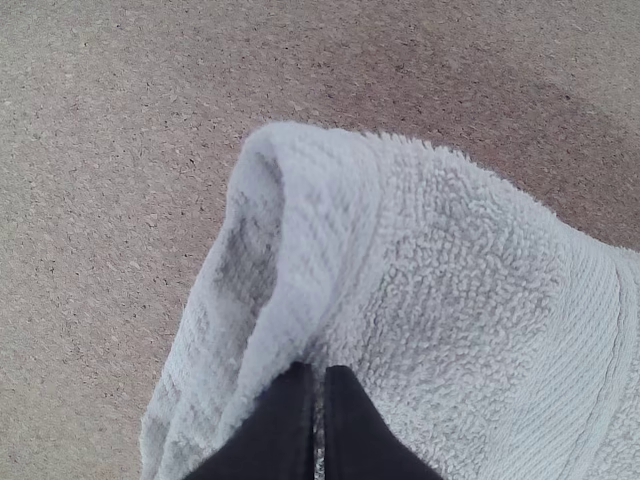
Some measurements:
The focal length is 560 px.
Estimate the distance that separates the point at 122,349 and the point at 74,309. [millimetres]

roughly 18 millimetres

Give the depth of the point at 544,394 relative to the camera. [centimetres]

Somewhere near 13.8 centimetres.

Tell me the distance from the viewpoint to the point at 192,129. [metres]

I'd estimate 0.141 metres.

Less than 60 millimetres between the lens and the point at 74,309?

No.

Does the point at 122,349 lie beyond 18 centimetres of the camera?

No.

